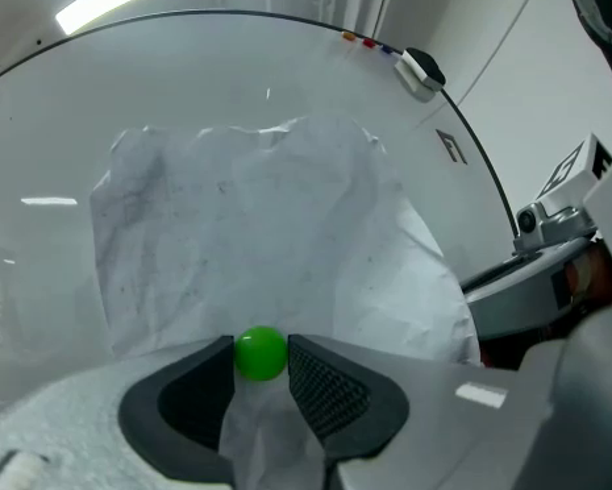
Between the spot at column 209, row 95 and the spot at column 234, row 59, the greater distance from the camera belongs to the spot at column 234, row 59.
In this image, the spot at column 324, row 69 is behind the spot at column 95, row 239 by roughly 13.4 centimeters.
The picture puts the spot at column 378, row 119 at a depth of 21.3 centimeters.
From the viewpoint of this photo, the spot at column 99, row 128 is 9.8 centimeters away.
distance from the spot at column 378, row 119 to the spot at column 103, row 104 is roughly 29.8 centimeters
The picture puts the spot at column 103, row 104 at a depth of 10.3 centimeters.
